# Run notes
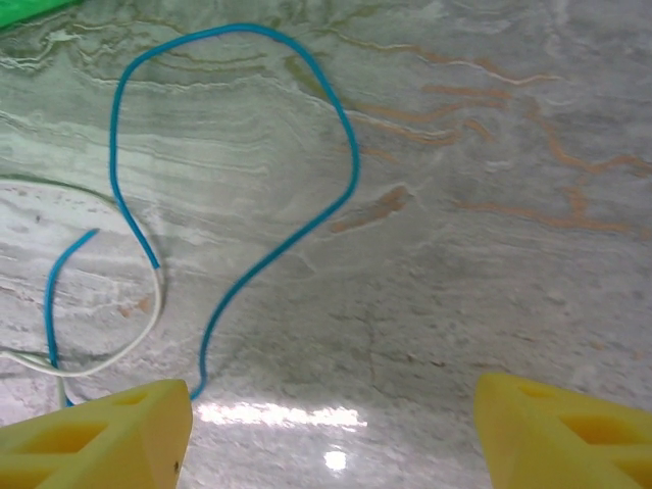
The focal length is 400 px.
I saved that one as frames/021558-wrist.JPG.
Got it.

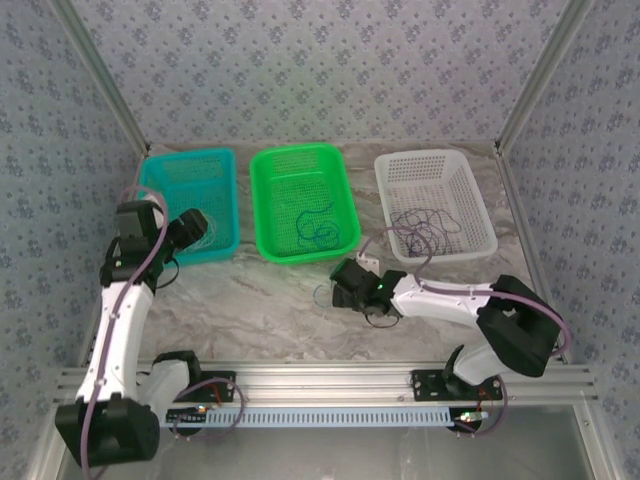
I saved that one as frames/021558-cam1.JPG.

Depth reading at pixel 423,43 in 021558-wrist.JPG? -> about 106 millimetres
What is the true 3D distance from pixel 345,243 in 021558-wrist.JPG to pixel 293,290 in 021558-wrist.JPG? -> about 21 millimetres
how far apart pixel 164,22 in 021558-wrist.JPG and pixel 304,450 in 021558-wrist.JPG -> about 136 millimetres
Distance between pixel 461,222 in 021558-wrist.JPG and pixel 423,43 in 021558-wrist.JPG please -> about 49 millimetres
